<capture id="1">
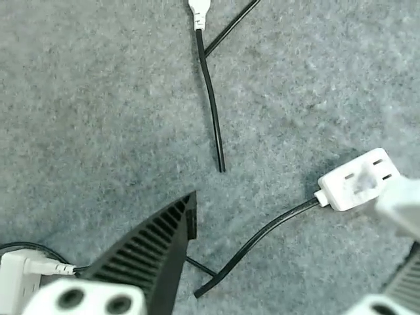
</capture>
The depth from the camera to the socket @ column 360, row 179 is 20.8 centimeters.
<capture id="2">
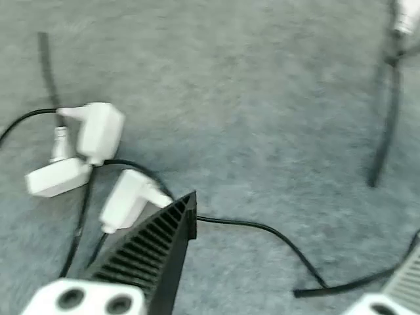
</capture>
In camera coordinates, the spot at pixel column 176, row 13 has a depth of 30.1 centimeters.
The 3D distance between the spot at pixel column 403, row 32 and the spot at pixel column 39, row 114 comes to 35.2 centimeters.
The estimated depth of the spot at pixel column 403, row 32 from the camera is 24.6 centimeters.
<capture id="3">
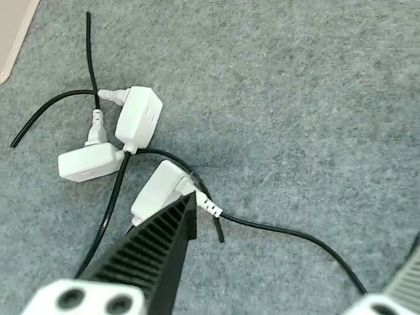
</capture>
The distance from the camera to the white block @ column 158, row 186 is 22.4 centimeters.
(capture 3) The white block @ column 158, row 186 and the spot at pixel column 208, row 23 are 16.3 centimeters apart.
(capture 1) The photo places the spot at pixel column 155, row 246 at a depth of 9.6 centimeters.
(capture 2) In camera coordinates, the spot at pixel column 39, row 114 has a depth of 31.2 centimeters.
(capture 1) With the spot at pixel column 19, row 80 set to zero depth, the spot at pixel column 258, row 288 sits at -7.0 centimeters.
